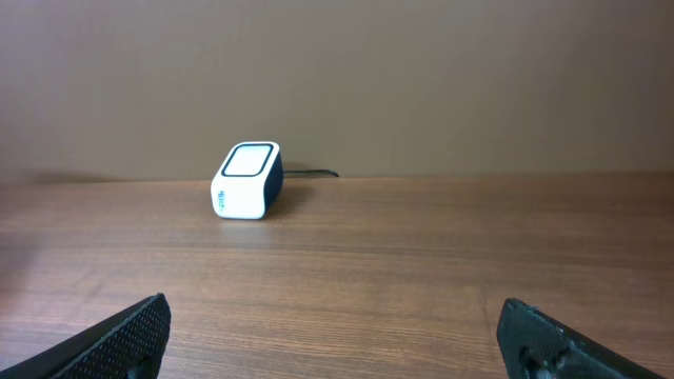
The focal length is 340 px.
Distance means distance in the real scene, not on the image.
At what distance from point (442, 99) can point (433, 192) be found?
0.151m

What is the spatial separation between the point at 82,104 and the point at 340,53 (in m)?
0.523

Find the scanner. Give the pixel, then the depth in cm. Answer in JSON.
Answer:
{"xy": [245, 180], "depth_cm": 51.5}

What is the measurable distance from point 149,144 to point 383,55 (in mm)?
491

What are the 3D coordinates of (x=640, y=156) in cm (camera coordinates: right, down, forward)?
(49.2, -5.1, 54.2)

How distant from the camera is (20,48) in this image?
632 mm

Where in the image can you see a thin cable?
(312, 172)

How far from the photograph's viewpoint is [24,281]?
1.440 feet

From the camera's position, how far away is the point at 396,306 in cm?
33.9

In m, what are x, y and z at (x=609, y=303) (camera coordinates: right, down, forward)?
(0.257, 0.108, 0.316)

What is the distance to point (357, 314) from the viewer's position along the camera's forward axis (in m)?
0.335

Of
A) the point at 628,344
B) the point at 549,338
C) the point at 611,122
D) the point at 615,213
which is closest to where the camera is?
the point at 549,338

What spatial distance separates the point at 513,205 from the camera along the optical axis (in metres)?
0.492

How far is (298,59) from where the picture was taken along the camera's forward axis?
562 millimetres

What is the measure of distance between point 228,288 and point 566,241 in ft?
1.318

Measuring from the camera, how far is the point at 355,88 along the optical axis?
56.9 centimetres

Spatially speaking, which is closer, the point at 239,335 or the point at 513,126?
the point at 239,335

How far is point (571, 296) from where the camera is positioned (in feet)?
1.077

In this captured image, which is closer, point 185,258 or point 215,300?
point 215,300
